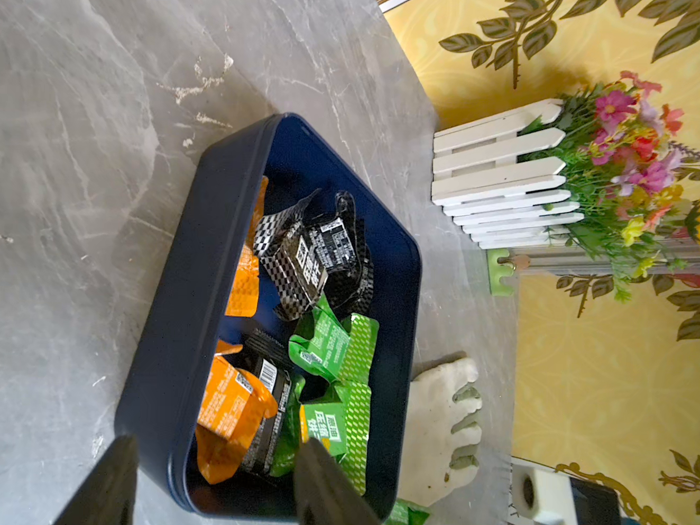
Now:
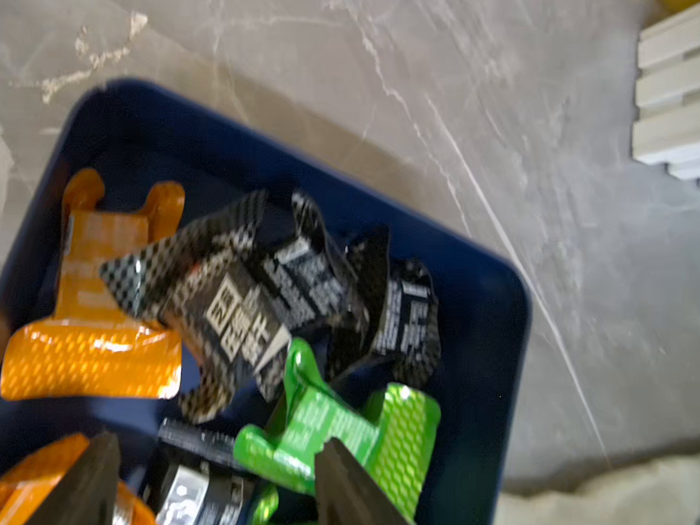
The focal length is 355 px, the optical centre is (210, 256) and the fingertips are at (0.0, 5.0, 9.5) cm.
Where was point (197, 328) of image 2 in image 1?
[293, 263]
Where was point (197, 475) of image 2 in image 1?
[271, 363]
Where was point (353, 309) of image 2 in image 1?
[354, 262]
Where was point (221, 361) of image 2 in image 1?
[303, 285]
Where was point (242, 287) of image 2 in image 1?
[308, 243]
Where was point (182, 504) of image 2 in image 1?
[267, 380]
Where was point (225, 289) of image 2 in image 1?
[301, 243]
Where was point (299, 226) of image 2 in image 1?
[338, 211]
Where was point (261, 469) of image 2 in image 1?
[297, 362]
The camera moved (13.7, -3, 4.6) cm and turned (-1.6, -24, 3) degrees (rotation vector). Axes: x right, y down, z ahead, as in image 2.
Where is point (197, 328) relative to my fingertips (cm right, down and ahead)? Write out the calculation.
In image 1: (293, 263)
Lens distortion: small
Without the rotation = (293, 263) rotated by (1.6, 24, -3) degrees = (479, 244)
Disparity in x = 479 - 197 = 282 px
Pixels from centre = 479 - 210 = 269 px
Depth = (focal length * move right - pixels from centre * move ahead) / disparity = (355 * 13.7 - 269 * 4.6) / 282 = (4863.5 - 1237.4) / 282 = 3626.1 / 282 = 12.9 cm
Right of the camera ≈ -0.4 cm
Down from the camera ≈ 2.4 cm
From the fingertips = (right, down, depth) - fingertips = (-0.4, 2.4, 12.9) - (0.0, 5.0, 9.5) = (-0.4, -2.6, 3.4) cm
Between the fingers? no
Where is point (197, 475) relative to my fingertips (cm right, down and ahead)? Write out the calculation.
In image 1: (271, 363)
Lens distortion: small
Without the rotation = (271, 363) rotated by (1.6, 24, -3) degrees = (453, 363)
Disparity in x = 453 - 197 = 256 px
Pixels from centre = 453 - 210 = 243 px
Depth = (focal length * move right - pixels from centre * move ahead) / disparity = (355 * 13.7 - 243 * 4.6) / 256 = (4863.5 - 1117.8) / 256 = 3745.7 / 256 = 14.6 cm
Right of the camera ≈ -0.5 cm
Down from the camera ≈ 8.4 cm
From the fingertips = (right, down, depth) - fingertips = (-0.5, 8.4, 14.6) - (0.0, 5.0, 9.5) = (-0.5, 3.4, 5.1) cm
Between the fingers? no
